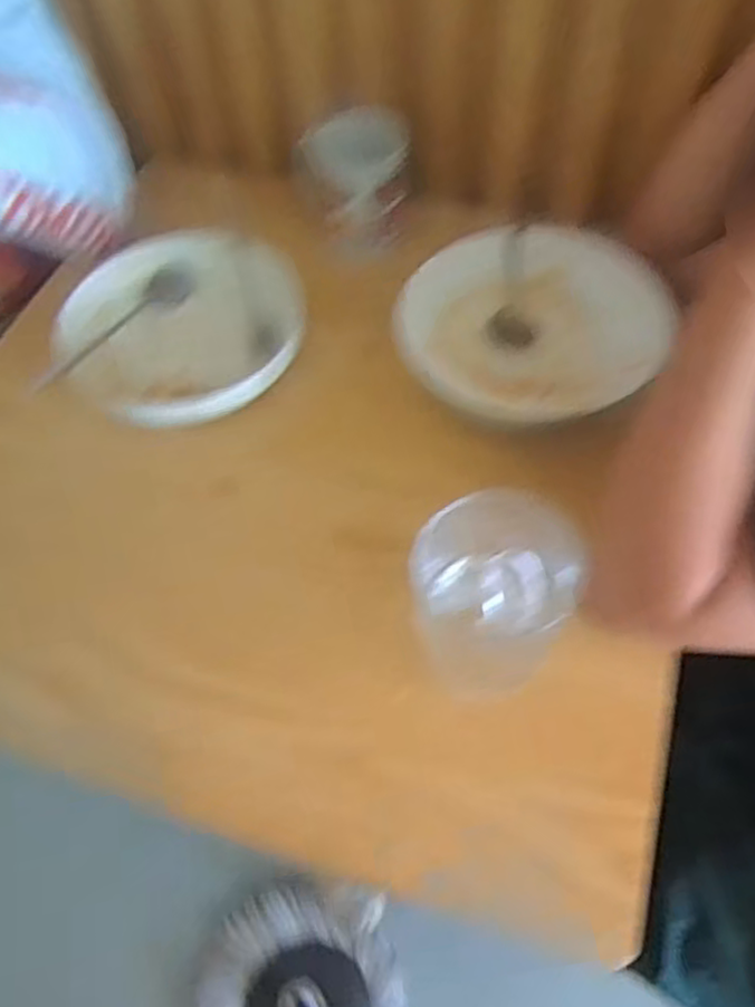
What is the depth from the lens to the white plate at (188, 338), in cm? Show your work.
Edge pixels: (51, 330), (305, 330)
Physical size across the line of sight ≈ 21.5 cm
Size in the image = 305 - 51 = 254 px
Focal length ≈ 760 px
Depth = focal length * physical size / size in the image = 760 * 21.5 / 254 = 64.3 cm
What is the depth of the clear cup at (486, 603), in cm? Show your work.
Edge pixels: (496, 488), (496, 692)
Physical size across the line of sight ≈ 12.8 cm
Size in the image = 692 - 488 = 204 px
Depth = focal length * physical size / size in the image = 760 * 12.8 / 204 = 47.7 cm
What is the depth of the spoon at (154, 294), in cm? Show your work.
Edge pixels: (38, 382), (194, 284)
Physical size across the line of sight ≈ 15.4 cm
Size in the image = sqrt((194 - 38)^2 + (382 - 284)^2) = 184 px
Depth = focal length * physical size / size in the image = 760 * 15.4 / 184 = 63.6 cm
